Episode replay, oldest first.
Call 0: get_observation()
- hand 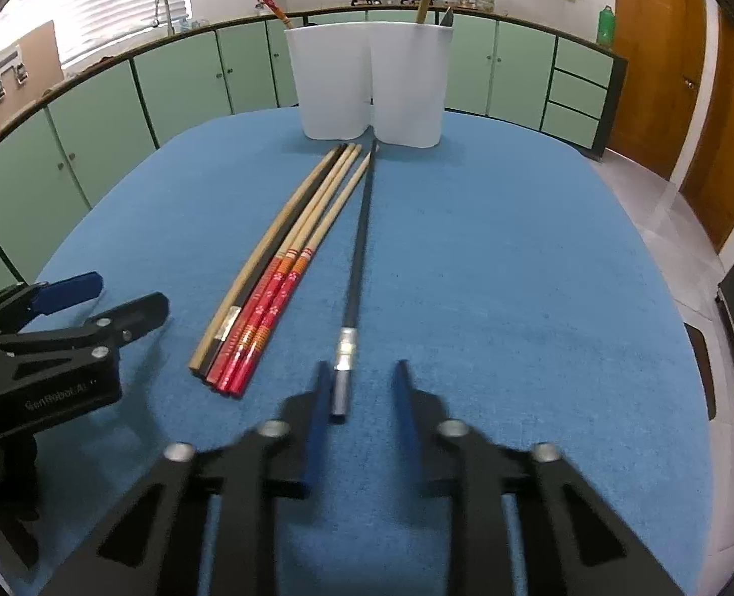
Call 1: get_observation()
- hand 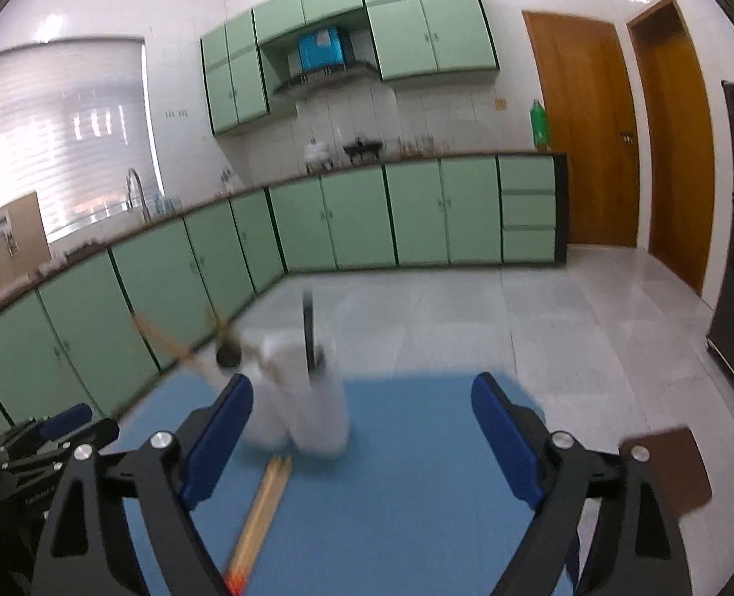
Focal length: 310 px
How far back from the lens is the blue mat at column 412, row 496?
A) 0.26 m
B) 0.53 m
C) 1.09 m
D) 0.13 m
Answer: A)
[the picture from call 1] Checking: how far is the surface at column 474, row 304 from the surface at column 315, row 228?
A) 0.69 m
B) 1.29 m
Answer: B)
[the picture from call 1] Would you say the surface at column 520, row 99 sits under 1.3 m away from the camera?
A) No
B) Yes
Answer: A)
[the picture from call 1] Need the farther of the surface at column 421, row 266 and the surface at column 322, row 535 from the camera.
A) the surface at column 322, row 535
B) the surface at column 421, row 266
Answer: B)
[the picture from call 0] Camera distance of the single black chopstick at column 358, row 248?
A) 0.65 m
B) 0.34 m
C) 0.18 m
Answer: C)
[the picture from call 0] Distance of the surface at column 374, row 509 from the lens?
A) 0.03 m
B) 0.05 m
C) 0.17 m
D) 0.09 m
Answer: D)
